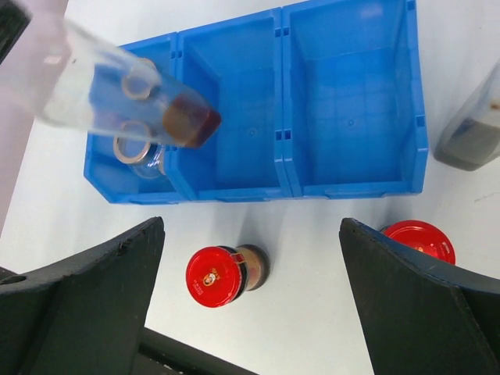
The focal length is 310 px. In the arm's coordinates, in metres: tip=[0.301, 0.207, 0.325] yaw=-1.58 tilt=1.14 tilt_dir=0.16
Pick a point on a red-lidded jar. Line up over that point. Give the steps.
Red-lidded jar: at (221, 273)
Going straight down, the gripper lands at: (328, 246)
Gap right in the picture ≈ -0.100 m
Gap up in the picture ≈ -0.032 m
Picture right, in the arm's axes = (cos(yaw), sin(yaw)) = (cos(-1.58), sin(-1.58)) = (-0.009, -1.000)
Picture up, in the arm's axes = (-sin(yaw), cos(yaw)) = (1.000, -0.009)
Move = gap right · picture right + gap up · picture up = -0.100 · (-0.009, -1.000) + (-0.032) · (1.000, -0.009) = (-0.031, 0.100) m
Target = tip + move = (0.301, 0.207) + (-0.031, 0.100) = (0.270, 0.307) m
Length of the move = √((-0.031)² + 0.100²) = 0.105 m
Lined up before moving (within 0.02 m)? 0.105 ≥ 0.02, so no
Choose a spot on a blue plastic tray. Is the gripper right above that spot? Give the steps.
Blue plastic tray: at (313, 83)
Going straight down, the gripper lands at: (328, 246)
Gap right in the picture ≈ -0.006 m
Gap up in the picture ≈ 0.245 m
Picture right, in the arm's axes = (cos(yaw), sin(yaw)) = (cos(-1.58), sin(-1.58)) = (-0.009, -1.000)
Picture up, in the arm's axes = (-sin(yaw), cos(yaw)) = (1.000, -0.009)
Move = gap right · picture right + gap up · picture up = -0.006 · (-0.009, -1.000) + 0.245 · (1.000, -0.009) = (0.245, 0.004) m
Target = tip + move = (0.301, 0.207) + (0.245, 0.004) = (0.546, 0.211) m
Length of the move = √(0.245² + 0.004²) = 0.245 m
Lined up (within 0.02 m)? 0.245 ≥ 0.02, so no
